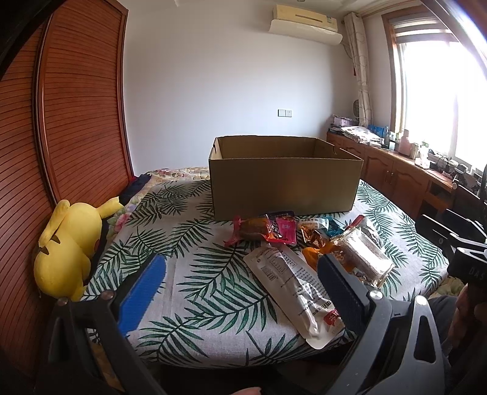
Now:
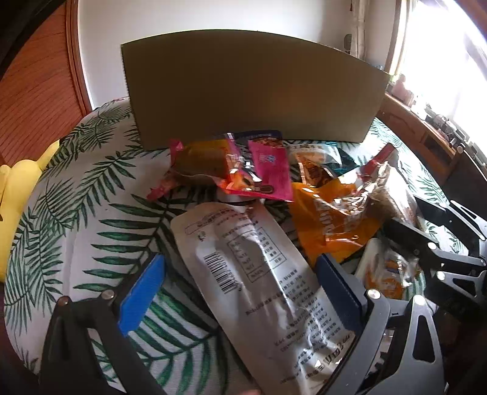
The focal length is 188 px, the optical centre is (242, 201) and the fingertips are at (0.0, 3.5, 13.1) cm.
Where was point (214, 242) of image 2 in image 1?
[264, 262]
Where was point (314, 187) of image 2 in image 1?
[309, 240]
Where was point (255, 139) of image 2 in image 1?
[279, 216]
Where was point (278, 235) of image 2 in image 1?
[293, 255]
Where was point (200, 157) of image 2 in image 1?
[254, 225]
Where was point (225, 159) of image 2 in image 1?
[266, 227]
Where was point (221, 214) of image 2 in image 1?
[265, 250]
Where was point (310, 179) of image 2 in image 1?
[307, 236]
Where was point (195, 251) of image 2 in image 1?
[257, 266]
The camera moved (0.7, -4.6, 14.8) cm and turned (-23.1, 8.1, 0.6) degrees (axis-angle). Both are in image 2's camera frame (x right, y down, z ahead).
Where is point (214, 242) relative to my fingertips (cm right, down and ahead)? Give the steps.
Same point in image 1: (264, 262)
Lens distortion: too large to triangulate
Depth ~ 11.3 cm
Right of the camera = (x - centre x) * depth / focal length = (214 - 242) * 11.3 / 188 = -1.7 cm
Down from the camera = (y - centre y) * depth / focal length = (242 - 201) * 11.3 / 188 = 2.5 cm
Offset = (right, down, depth) - fingertips = (-1.7, 2.5, 11.3) - (0.0, 3.5, 13.1) = (-1.7, -1.0, -1.8) cm
Between the fingers? maybe
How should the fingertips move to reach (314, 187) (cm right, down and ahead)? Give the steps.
Same point in image 1: (309, 240)
Lens distortion: too large to triangulate
Depth ~ 14.1 cm
Right of the camera ~ 5.7 cm
Down from the camera ~ -1.1 cm
Offset = (right, down, depth) - fingertips = (5.7, -1.1, 14.1) - (0.0, 3.5, 13.1) = (5.7, -4.6, 1.0) cm
Between the fingers? no
